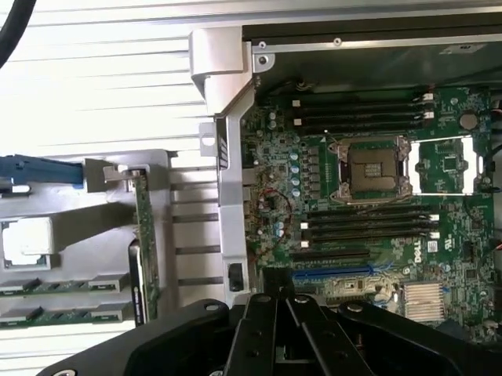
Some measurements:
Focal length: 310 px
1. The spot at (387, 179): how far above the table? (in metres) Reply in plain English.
Measured up from the table, the spot at (387, 179) is at 0.016 meters.
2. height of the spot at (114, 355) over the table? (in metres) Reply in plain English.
Measured up from the table, the spot at (114, 355) is at 0.299 meters.
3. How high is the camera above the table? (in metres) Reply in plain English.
The camera is 0.375 meters above the table.
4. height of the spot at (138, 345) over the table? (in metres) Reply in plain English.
The spot at (138, 345) is 0.295 meters above the table.
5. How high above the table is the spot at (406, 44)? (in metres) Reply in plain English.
Relative to the table, the height of the spot at (406, 44) is 0.165 meters.
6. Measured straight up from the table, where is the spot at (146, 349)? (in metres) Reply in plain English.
Measured up from the table, the spot at (146, 349) is at 0.295 meters.
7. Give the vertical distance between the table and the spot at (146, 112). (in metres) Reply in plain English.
Relative to the table, the height of the spot at (146, 112) is 0.000 meters.
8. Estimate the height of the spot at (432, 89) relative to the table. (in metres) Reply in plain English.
The spot at (432, 89) is 0.023 meters above the table.
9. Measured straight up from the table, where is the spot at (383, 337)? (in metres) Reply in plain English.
The spot at (383, 337) is 0.285 meters above the table.
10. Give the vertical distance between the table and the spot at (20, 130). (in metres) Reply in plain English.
Measured up from the table, the spot at (20, 130) is at 0.000 meters.
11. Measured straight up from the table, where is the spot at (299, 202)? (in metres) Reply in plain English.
Relative to the table, the height of the spot at (299, 202) is 0.016 meters.
